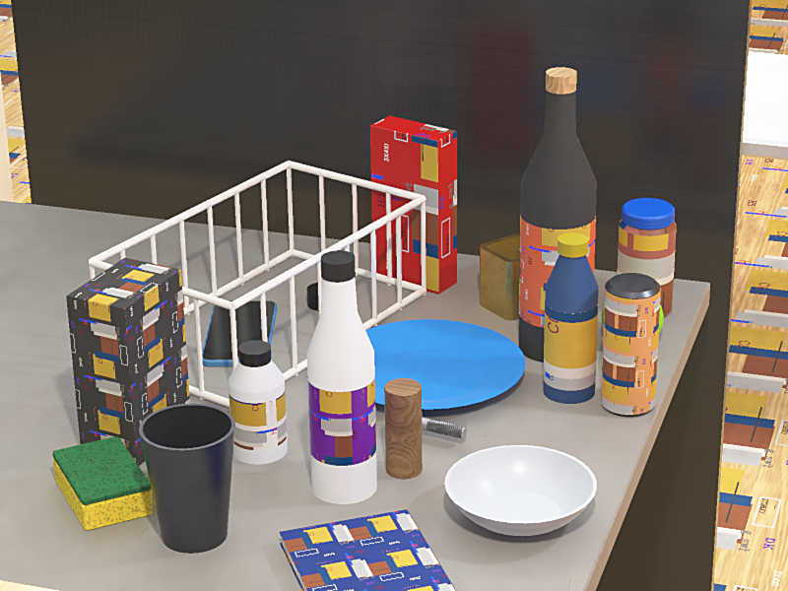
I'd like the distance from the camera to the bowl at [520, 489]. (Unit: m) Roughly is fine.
1.8 m
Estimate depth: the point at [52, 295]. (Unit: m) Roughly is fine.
2.2 m
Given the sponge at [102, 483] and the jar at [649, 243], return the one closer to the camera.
the sponge
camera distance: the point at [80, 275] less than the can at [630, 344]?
no
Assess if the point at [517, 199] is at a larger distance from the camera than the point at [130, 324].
yes
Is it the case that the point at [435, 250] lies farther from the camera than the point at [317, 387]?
yes
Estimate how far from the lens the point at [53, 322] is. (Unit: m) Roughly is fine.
2.1 m
